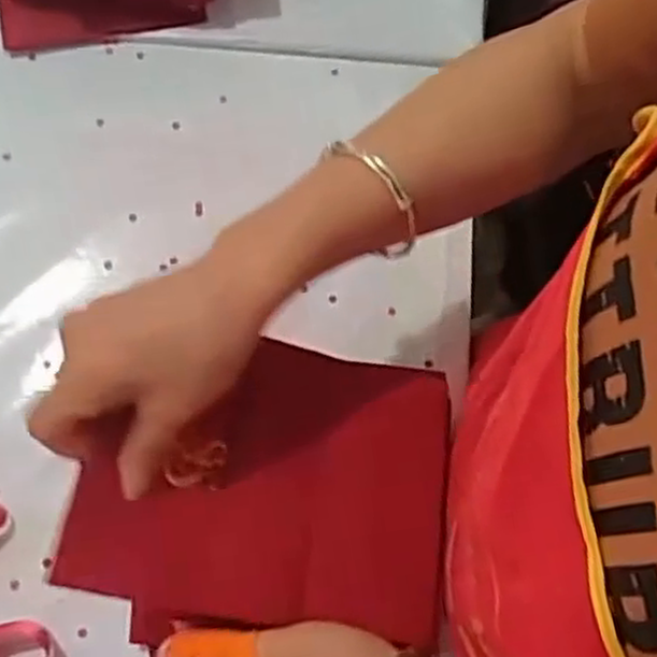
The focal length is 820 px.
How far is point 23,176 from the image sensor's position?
1.825ft

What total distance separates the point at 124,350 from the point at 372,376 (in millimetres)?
158

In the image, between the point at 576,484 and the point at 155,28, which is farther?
the point at 155,28

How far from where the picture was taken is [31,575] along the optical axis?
1.557 ft

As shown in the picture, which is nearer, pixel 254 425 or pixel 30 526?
pixel 254 425

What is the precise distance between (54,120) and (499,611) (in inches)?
17.23

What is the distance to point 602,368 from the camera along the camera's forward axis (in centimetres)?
21.9

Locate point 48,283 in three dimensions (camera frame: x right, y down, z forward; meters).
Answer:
(-0.177, -0.028, 0.531)

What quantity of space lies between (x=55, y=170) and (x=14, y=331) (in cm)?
11.3

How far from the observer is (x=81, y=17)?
0.581 m

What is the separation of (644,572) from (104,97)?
49.6 centimetres

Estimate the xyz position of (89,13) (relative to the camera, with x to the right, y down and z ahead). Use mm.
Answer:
(-163, -216, 579)

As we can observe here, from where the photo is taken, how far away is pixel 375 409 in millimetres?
436

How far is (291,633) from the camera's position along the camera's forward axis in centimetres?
37.8

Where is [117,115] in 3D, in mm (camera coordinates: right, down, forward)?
(-144, -145, 573)

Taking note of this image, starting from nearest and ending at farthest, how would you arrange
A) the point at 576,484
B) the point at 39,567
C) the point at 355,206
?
the point at 576,484, the point at 355,206, the point at 39,567

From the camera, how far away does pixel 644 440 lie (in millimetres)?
201

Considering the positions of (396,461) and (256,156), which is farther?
(256,156)

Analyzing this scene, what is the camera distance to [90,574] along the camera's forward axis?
377 millimetres

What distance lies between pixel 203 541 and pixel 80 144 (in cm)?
30.1

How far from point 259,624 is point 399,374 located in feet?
0.490

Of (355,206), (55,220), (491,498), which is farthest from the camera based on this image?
(55,220)

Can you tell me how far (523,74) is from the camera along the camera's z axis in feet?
1.158
